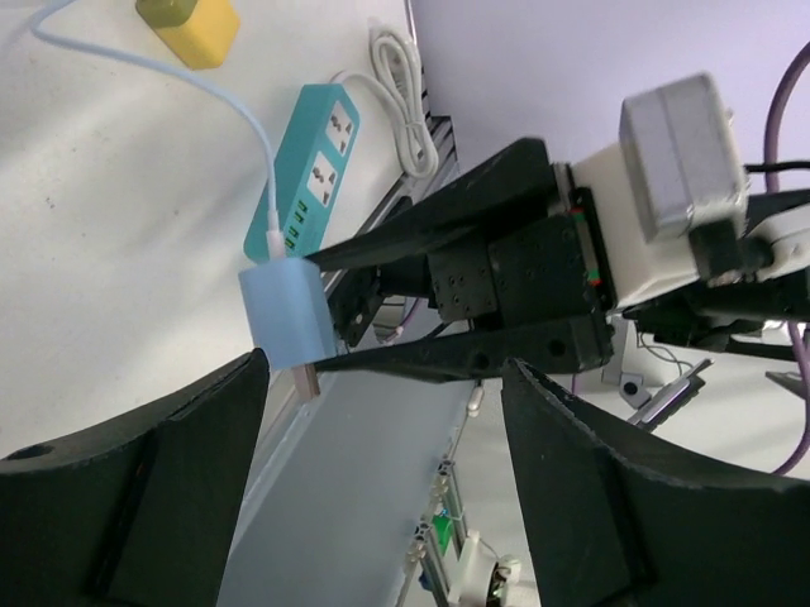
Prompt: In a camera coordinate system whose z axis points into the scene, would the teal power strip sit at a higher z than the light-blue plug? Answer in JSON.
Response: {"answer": "yes"}

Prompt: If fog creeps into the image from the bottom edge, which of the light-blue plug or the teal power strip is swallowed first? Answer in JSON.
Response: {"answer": "the light-blue plug"}

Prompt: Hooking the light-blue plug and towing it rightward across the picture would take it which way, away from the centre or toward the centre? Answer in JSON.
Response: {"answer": "toward the centre"}

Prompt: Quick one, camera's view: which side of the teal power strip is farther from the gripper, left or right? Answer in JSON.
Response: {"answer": "left"}

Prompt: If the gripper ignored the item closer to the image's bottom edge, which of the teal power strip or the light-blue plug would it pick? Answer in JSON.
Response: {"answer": "the teal power strip"}

